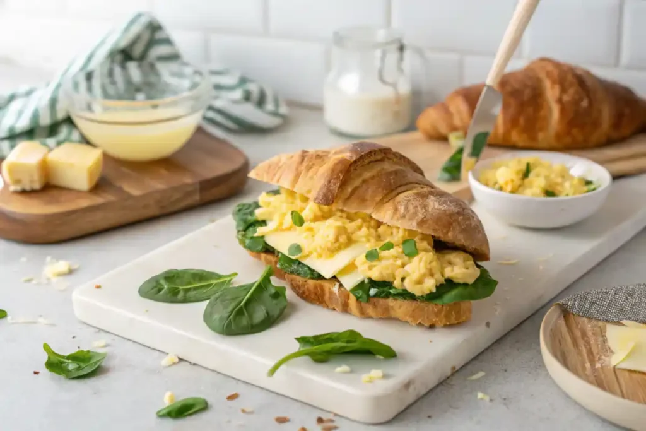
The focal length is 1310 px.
- How far is the croissant top half at [378, 190] from where the picture was taken?
(A) 244.8 cm
(B) 142.2 cm
(C) 82.6 cm
(D) 48.0 cm
- (C)
- Report the point-to-point distance between the scrambled egg at [370, 233] and the small white bowl at [542, 206].
(A) 14.9 cm
(B) 9.4 cm
(C) 5.9 cm
(D) 23.7 cm
- (A)
- Depth of the glass mixing bowl at [139, 106] minus depth of the scrambled egg at [370, 233]?
(A) 48.1 cm
(B) 23.2 cm
- (B)
- For my depth test, please say which of the spot at pixel [38, 328] and the spot at pixel [88, 190] is the farther object.
(A) the spot at pixel [88, 190]
(B) the spot at pixel [38, 328]
- (A)
